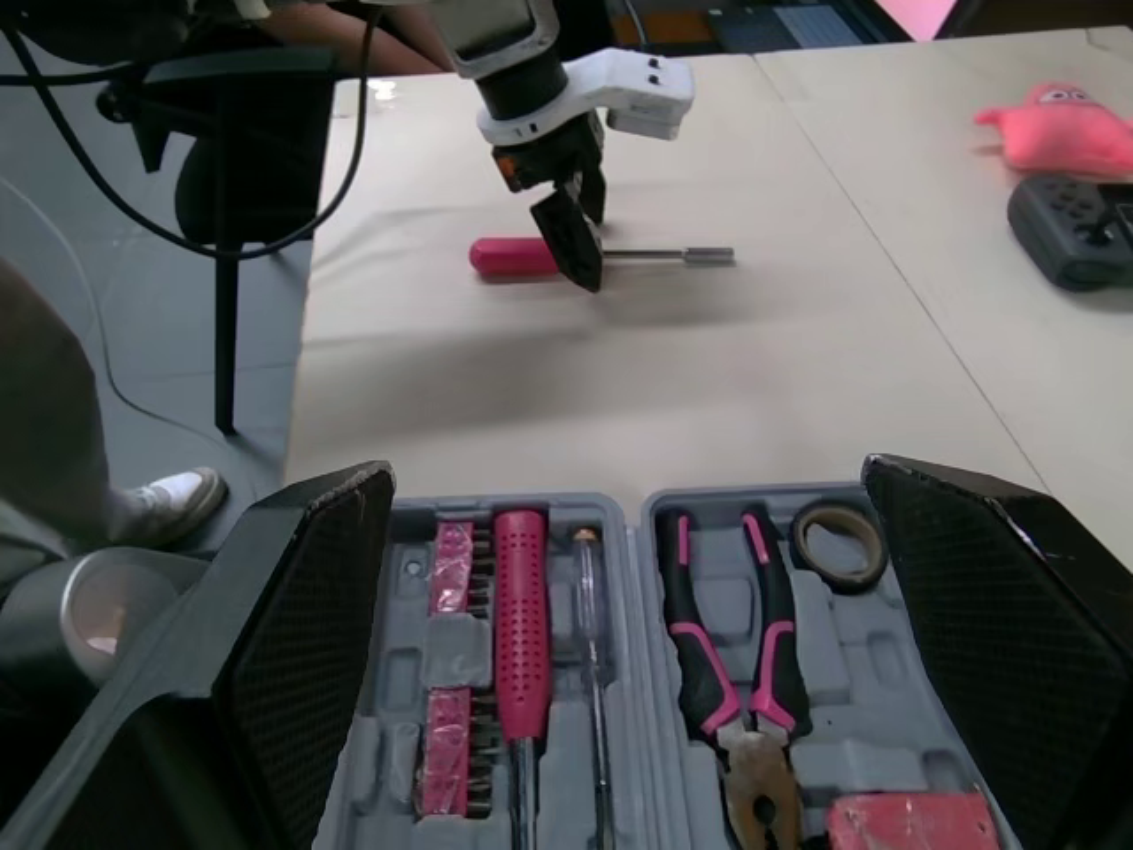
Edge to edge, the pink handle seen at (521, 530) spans 2.2 cm.
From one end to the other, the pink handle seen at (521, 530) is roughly 9.8 cm.
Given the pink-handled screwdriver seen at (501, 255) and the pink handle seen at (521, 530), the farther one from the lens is the pink-handled screwdriver.
